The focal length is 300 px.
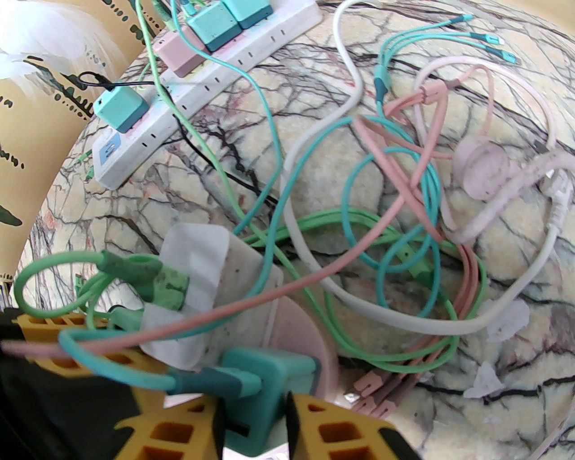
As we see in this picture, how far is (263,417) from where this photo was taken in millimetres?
84

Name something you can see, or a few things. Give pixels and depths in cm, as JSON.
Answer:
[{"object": "white power strip", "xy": [255, 49], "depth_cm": 25.4}, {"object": "pink socket", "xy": [306, 336], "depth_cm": 12.0}, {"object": "teal plug", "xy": [270, 382], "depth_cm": 8.8}]

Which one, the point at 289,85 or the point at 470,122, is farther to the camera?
the point at 289,85

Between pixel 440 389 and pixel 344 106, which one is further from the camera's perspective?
pixel 344 106

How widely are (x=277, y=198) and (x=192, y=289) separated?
4.52 inches

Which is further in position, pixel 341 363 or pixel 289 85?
pixel 289 85

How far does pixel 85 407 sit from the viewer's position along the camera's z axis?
7.1 centimetres

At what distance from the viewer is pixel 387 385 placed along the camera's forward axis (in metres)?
0.129

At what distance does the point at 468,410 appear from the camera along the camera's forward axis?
10.5cm

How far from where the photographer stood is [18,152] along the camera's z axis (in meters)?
0.401

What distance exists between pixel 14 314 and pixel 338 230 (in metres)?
0.184

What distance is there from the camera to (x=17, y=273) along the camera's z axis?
403mm

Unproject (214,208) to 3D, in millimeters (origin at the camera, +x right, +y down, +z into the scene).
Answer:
(-33, -18, 227)

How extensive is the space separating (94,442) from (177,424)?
4.3 cm

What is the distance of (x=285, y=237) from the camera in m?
0.188

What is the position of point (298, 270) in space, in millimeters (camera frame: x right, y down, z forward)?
(24, 22, 180)

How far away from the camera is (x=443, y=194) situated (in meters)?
0.144
